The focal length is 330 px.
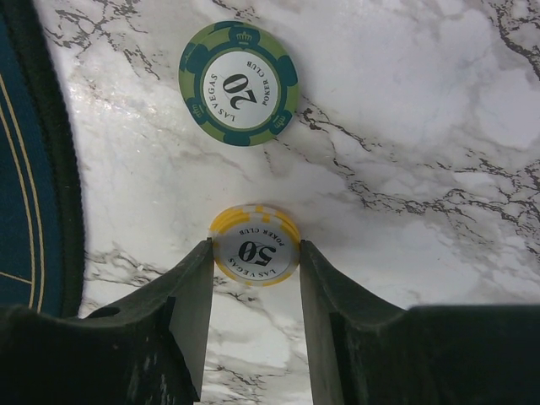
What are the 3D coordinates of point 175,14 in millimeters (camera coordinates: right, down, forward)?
(-33, -65, 112)

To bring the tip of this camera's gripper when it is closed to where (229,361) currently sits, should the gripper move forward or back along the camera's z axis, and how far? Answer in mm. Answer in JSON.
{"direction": "forward", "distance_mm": 57}

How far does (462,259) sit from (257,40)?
133 mm

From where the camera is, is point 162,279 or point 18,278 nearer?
point 162,279

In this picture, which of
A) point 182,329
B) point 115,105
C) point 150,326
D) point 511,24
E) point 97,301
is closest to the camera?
point 150,326

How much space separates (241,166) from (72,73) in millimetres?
72

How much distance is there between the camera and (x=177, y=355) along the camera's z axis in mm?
78

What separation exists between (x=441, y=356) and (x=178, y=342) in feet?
0.210

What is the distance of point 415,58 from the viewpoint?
0.374 ft

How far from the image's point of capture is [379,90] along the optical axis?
12.0 cm

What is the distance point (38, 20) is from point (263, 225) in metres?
0.111

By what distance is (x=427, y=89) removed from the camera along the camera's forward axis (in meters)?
0.119

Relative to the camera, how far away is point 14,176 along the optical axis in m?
0.142

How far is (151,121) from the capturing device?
13.1 cm

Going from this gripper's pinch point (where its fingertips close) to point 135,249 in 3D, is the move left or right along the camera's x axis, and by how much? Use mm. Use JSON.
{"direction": "left", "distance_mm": 63}

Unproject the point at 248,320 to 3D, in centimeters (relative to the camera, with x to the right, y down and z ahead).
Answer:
(-1.4, 6.5, 18.6)

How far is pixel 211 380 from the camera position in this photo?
218 mm

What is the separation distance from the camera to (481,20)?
0.352 feet

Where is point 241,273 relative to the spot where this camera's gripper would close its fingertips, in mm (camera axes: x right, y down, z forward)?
(-8, 12, 3)

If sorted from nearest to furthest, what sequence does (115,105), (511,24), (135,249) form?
(511,24) < (115,105) < (135,249)

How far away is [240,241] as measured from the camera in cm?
14.6

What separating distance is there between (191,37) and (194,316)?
0.307ft

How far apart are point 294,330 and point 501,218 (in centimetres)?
11.8

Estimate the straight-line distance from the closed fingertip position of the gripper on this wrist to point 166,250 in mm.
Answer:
49

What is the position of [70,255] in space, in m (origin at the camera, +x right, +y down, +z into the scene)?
(-0.100, 0.025, 0.163)

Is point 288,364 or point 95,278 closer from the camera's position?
point 95,278

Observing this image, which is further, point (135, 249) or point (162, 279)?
point (135, 249)
